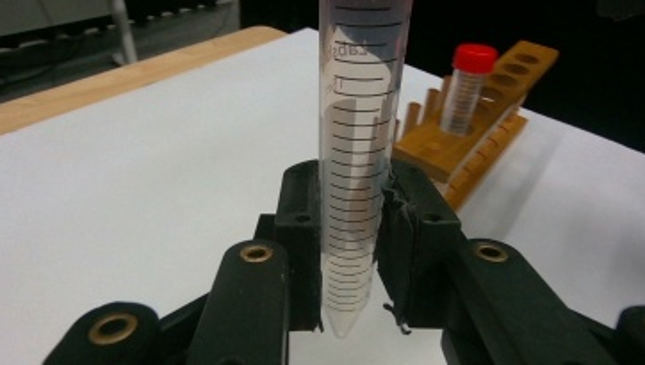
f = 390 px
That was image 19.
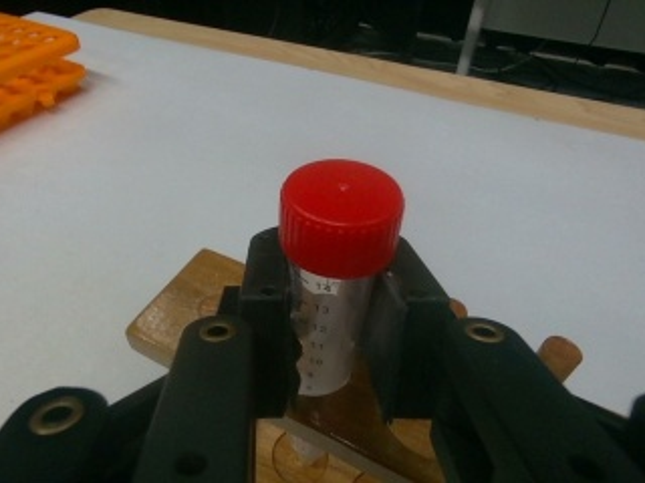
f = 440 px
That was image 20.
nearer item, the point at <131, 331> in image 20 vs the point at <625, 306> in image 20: the point at <131, 331> in image 20
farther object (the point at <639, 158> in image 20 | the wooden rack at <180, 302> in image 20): the point at <639, 158> in image 20
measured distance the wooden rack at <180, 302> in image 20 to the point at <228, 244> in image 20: 5.4 inches
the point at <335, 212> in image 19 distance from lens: 3.6 inches
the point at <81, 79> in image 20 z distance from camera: 14.5 inches
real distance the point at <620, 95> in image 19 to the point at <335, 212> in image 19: 33.6 inches
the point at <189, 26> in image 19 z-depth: 84.4 inches
